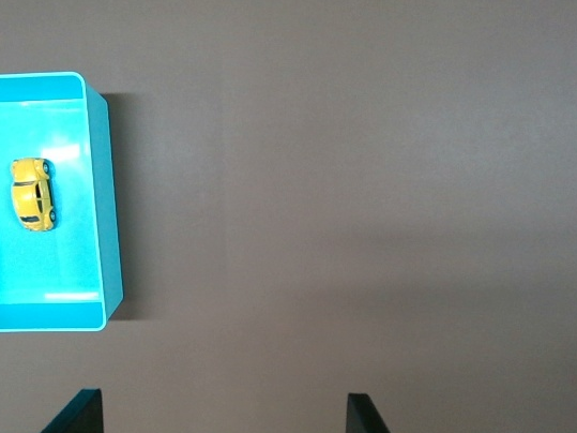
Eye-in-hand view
[request] What's the distance to the bin from the camera position, in mm?
[reply] 595
[request] What would the car measure tip to tip, in mm?
[reply] 103
